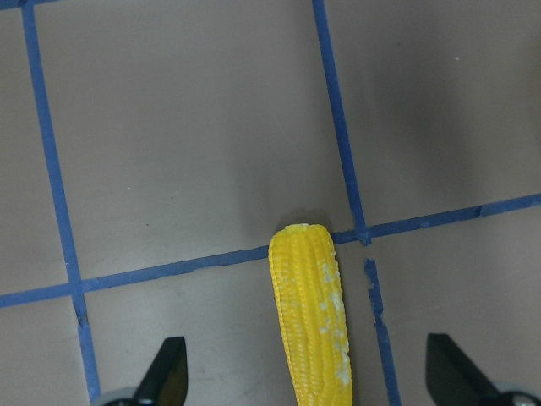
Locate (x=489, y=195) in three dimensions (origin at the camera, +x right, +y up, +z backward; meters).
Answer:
(0.183, 0.005, -0.333)

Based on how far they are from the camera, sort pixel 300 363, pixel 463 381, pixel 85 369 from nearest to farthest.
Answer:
pixel 463 381 → pixel 300 363 → pixel 85 369

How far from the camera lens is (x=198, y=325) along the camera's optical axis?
32.4 cm

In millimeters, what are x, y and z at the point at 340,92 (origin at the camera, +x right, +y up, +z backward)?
(56, 93, -330)

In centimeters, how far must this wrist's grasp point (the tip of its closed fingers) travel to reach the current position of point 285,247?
12.9

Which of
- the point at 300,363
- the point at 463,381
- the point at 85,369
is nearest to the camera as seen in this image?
the point at 463,381

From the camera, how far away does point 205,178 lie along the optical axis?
326 millimetres

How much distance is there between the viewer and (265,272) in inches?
12.89

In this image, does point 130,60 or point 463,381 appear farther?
point 130,60

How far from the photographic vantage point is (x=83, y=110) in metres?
0.323

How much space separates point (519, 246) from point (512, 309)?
2.12 inches

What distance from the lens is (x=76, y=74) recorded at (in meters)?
0.323

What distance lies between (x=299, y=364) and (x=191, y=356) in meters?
0.094

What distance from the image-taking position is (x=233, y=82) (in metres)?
0.327

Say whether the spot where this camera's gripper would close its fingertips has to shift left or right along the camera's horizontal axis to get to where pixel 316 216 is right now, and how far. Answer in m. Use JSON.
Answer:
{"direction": "right", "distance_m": 0.024}

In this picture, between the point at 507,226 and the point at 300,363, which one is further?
the point at 507,226

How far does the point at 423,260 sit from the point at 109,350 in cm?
27.2

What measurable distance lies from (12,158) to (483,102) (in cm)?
39.8

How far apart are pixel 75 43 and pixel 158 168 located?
125mm

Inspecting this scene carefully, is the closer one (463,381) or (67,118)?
(463,381)

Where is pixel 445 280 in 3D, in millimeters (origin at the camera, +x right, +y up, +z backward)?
(145, -66, -331)

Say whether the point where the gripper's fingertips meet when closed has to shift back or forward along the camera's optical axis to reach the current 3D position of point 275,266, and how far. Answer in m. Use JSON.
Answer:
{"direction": "forward", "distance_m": 0.132}

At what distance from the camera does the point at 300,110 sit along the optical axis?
0.329m

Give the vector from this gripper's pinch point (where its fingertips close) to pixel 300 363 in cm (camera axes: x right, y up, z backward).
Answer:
(0.8, -6.0, -12.7)

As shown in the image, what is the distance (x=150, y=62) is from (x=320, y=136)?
0.507 feet

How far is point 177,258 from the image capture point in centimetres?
32.4

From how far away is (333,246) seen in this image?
30.3cm
